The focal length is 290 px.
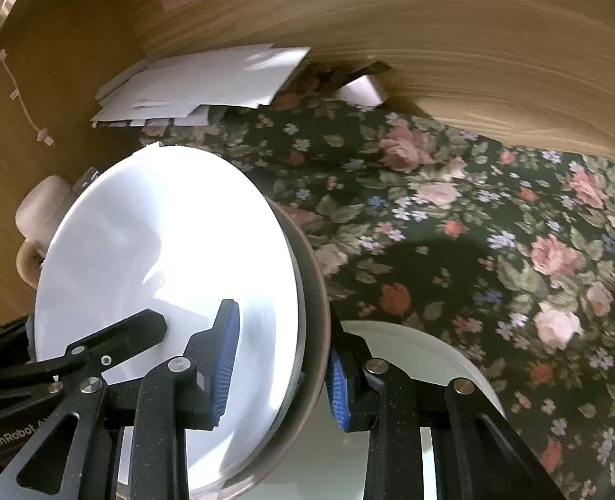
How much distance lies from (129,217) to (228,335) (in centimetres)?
9.5

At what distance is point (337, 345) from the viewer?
9.3cm

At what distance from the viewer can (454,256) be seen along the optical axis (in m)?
0.227

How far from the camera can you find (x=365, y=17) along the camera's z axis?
239mm

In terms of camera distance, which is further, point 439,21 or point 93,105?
point 93,105

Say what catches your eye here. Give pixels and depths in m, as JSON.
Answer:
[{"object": "floral cloth", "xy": [519, 233], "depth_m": 0.226}, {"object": "white bowl", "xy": [167, 256], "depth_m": 0.150}, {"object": "beige plate", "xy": [317, 285], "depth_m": 0.103}]

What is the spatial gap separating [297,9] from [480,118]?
9.68 inches

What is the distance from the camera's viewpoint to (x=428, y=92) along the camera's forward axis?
0.287 meters

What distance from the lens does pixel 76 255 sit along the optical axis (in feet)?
0.416

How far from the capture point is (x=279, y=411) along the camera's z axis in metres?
0.078

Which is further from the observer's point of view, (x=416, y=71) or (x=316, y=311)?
(x=416, y=71)

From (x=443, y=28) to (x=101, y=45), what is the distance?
0.435 m

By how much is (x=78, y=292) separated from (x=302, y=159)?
227 mm

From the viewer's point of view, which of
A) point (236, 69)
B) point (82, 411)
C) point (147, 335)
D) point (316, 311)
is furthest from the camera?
point (236, 69)

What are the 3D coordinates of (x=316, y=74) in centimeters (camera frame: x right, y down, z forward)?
(1.5, -19.3, 28.6)

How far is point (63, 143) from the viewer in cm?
25.3

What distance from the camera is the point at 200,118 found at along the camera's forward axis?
0.711 ft

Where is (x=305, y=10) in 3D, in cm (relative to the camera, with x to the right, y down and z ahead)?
(0.7, -26.4, 24.8)
